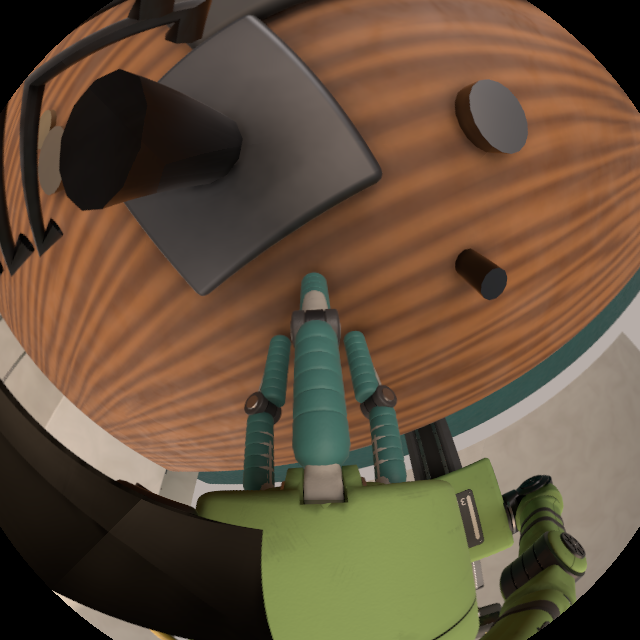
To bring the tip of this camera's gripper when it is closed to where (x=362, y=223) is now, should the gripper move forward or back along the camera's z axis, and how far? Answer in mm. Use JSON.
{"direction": "back", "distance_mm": 21}

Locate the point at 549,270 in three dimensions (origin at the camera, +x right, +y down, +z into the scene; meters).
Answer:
(0.192, -0.041, 0.120)

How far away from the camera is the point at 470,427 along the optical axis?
1933mm

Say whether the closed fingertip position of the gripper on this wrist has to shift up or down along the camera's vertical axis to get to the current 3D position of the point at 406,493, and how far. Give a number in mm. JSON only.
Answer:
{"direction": "down", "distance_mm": 25}

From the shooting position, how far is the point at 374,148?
89 mm

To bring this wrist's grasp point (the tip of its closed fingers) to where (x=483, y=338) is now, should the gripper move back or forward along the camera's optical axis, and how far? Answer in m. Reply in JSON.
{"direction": "forward", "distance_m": 0.027}

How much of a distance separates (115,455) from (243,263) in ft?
6.710

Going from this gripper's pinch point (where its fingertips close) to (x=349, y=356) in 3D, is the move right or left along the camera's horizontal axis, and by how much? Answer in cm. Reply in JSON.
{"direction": "right", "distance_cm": 1.9}

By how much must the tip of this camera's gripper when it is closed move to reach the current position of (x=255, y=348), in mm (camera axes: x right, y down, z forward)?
(-45, 12, 29)

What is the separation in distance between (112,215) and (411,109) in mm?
189

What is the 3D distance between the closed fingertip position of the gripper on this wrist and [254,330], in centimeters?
4.7

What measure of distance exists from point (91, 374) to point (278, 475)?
10.193ft

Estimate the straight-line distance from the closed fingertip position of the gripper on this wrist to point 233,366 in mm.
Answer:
84

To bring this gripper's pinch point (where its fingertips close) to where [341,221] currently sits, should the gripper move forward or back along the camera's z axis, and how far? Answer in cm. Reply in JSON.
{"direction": "back", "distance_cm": 2.1}

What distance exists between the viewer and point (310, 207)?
94 millimetres

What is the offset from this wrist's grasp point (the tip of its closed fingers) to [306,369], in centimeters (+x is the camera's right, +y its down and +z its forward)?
(-0.2, 0.4, -7.3)

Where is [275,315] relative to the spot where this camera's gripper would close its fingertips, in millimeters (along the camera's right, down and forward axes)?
(-27, -12, 12)

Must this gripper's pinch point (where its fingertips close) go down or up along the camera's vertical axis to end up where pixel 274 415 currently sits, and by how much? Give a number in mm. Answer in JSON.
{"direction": "down", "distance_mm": 40}

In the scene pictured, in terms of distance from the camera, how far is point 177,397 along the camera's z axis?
20.4cm

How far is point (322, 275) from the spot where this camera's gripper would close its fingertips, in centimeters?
3.5
